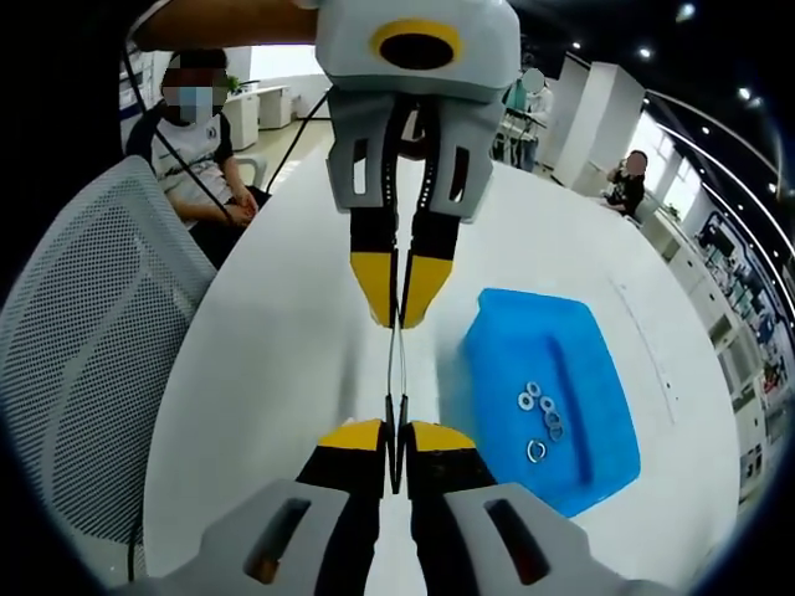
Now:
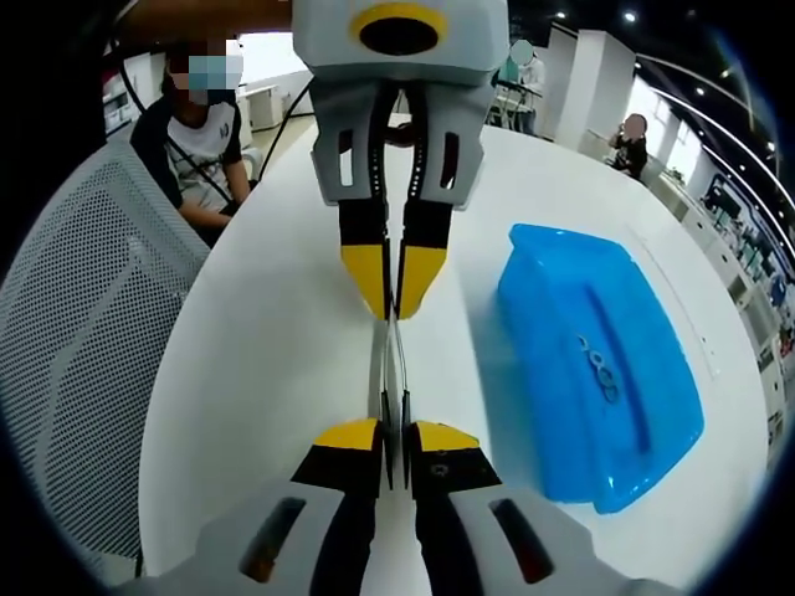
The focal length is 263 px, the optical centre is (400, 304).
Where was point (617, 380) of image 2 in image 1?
[565, 423]
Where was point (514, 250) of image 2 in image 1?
[480, 312]
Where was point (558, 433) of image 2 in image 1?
[496, 465]
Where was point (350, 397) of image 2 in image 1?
[335, 420]
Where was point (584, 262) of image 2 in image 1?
[548, 319]
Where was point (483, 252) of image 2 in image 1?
[459, 302]
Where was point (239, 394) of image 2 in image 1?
[243, 409]
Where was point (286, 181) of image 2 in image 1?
[289, 208]
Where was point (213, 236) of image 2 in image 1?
[211, 239]
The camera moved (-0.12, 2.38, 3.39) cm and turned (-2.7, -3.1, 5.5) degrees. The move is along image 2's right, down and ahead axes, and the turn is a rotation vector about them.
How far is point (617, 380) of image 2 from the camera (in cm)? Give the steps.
Same point in image 1: (565, 423)
Lens distortion: too large to triangulate
Depth by eye ≈ 14.0 cm
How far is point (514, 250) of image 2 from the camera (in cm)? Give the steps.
Same point in image 1: (480, 312)
Lens distortion: too large to triangulate
Depth by eye ≈ 14.8 cm
